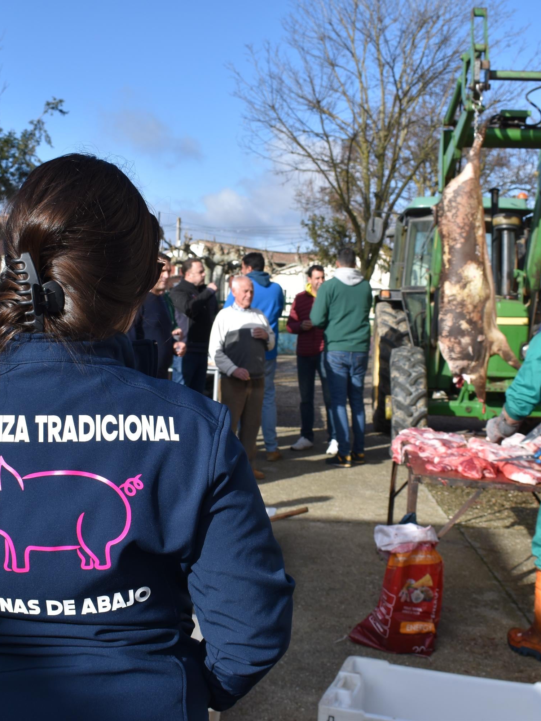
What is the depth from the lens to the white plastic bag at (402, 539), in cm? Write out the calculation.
Edge pixels: (374, 539), (437, 535)
Physical size across the line of sight ~ 31.9 cm
Size in pixels = sqrt((437 - 374)**2 + (539 - 535)**2) = 63 px
Focal length ~ 760 px
Distance = focal length * physical size / size in pixels = 760 * 31.9 / 63 = 384.8 cm
